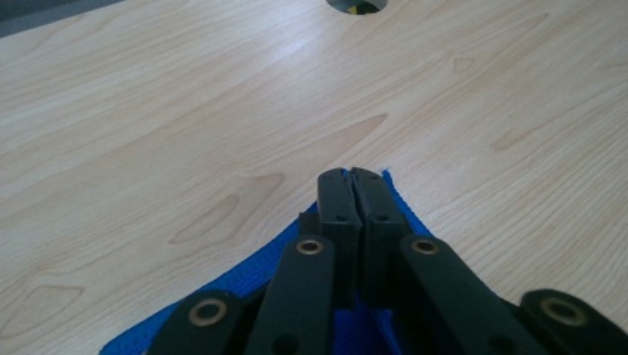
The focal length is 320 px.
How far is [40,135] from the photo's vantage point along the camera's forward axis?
171 millimetres

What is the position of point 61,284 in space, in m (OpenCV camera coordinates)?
(-0.106, 0.045, 0.134)

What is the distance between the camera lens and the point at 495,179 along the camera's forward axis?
17.0cm

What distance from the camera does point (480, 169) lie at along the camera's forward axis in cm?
17.3

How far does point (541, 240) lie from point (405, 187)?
0.069 metres

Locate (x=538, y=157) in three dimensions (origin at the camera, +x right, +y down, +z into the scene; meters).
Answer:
(0.126, -0.011, 0.179)

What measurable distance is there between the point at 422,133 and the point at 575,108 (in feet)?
0.341

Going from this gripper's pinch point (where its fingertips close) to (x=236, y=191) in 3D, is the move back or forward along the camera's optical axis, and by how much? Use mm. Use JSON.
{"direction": "forward", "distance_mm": 46}

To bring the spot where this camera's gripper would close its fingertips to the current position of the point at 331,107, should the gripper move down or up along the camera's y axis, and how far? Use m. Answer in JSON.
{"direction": "up", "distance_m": 0.049}

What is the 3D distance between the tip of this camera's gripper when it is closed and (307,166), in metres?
0.058

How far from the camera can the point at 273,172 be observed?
16.6cm

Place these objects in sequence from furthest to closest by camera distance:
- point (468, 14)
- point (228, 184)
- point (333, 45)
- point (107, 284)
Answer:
point (468, 14) → point (333, 45) → point (228, 184) → point (107, 284)

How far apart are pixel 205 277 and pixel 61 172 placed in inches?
3.73

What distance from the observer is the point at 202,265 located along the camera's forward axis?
0.462 feet

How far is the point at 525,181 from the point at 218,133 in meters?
0.167

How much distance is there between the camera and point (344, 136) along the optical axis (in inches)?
7.07

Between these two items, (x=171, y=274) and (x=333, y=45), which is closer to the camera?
(x=171, y=274)

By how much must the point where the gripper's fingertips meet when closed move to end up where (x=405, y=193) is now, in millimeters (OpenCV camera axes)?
(37, 0, 50)

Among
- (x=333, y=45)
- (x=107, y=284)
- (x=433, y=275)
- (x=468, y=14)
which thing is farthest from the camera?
(x=468, y=14)

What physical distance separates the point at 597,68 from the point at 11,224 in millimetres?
354

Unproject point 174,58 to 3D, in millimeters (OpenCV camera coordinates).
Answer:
(-90, -76, 204)

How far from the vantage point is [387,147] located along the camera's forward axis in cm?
17.7

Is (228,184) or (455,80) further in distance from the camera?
(455,80)

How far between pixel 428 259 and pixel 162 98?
0.580ft

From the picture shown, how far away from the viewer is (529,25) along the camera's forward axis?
0.787 feet

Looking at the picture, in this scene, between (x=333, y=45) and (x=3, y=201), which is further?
(x=333, y=45)

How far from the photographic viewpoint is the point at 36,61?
19.8cm
